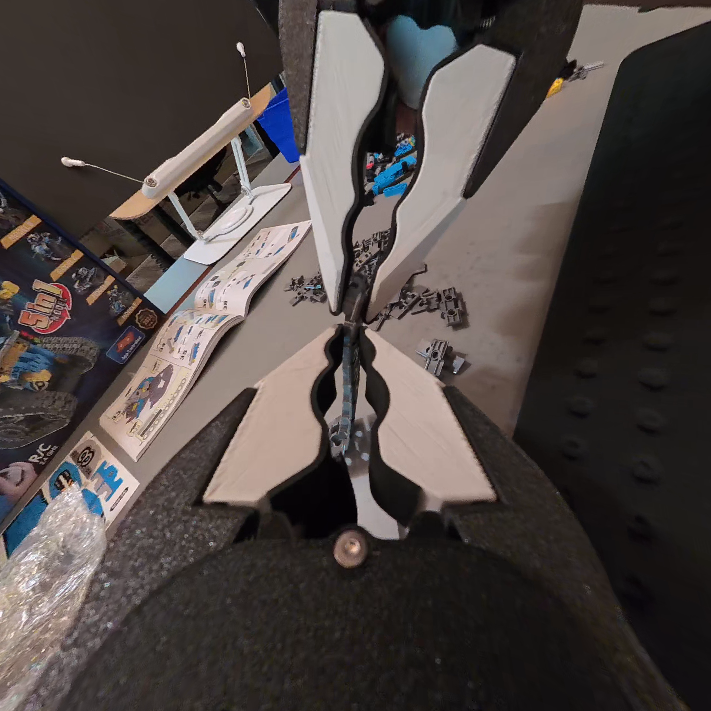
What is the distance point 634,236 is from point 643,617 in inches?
7.55

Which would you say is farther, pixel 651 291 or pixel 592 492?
pixel 651 291

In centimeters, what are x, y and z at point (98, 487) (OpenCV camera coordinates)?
(-25.6, 13.2, 29.8)

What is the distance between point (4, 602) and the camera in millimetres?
196

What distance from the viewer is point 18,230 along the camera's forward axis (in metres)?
0.327

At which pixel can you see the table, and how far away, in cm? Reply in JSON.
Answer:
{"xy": [500, 246], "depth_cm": 25.0}

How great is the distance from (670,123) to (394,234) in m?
0.267

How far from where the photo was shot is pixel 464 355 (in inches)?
8.14

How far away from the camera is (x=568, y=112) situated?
316mm

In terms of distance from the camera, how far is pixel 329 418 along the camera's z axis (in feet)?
0.743

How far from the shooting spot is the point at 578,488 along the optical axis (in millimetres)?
125

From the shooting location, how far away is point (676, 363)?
135mm

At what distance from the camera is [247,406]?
0.086m

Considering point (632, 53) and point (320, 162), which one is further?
point (632, 53)

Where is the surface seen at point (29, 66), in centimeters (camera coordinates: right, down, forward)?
(-38.1, -33.9, 34.9)

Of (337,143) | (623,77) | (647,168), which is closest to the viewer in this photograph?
(337,143)

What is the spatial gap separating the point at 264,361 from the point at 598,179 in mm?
314

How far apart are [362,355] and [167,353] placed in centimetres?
34.3
